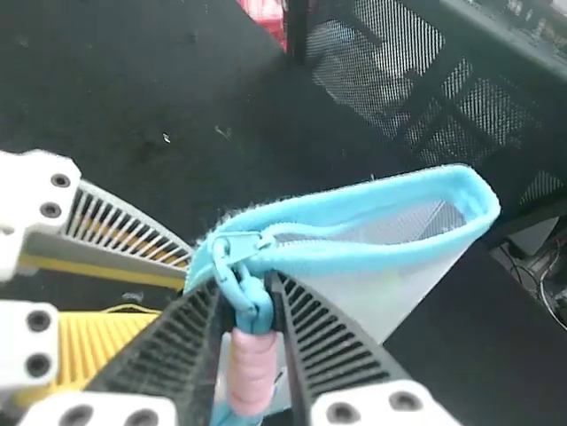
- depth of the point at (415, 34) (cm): 43.1
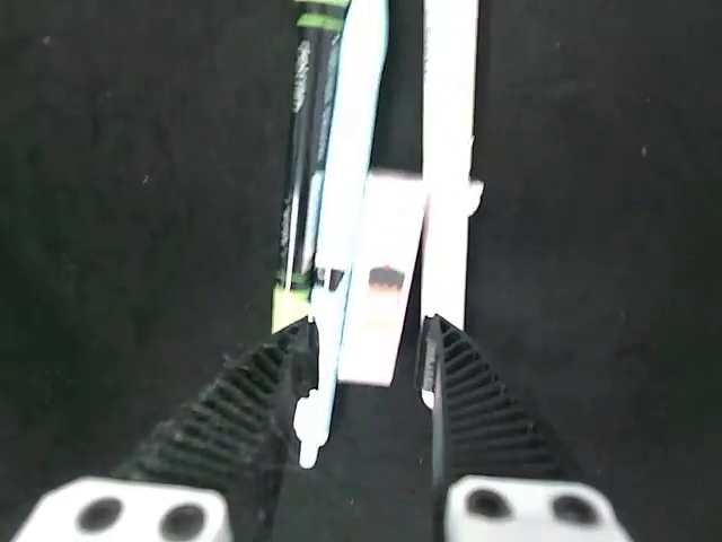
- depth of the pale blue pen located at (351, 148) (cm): 14.1
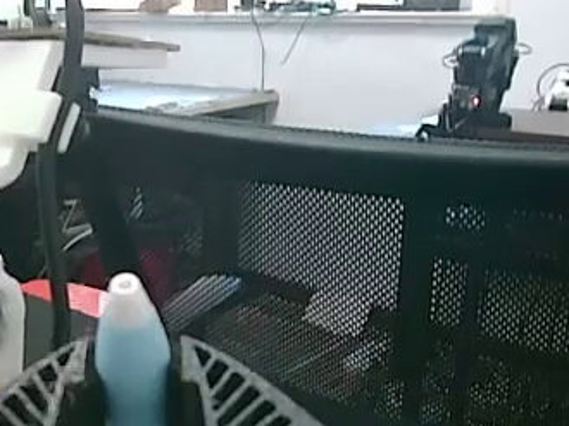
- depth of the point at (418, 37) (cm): 272.1
